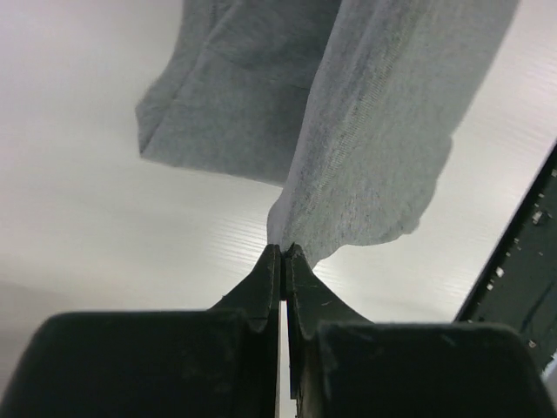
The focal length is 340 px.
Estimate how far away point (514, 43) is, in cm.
27.8
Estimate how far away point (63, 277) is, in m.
0.325
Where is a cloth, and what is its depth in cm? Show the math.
Location: (298, 63)
Opposite edges: (182, 28), (450, 149)
Apparent size = sqrt((450 - 182)^2 + (149 - 28)^2) = 294 px
True size ≈ 24.2 cm
Distance from the camera = focal length * true size / apparent size = 340 * 24.2 / 294 = 28.0 cm
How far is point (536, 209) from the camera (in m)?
0.326
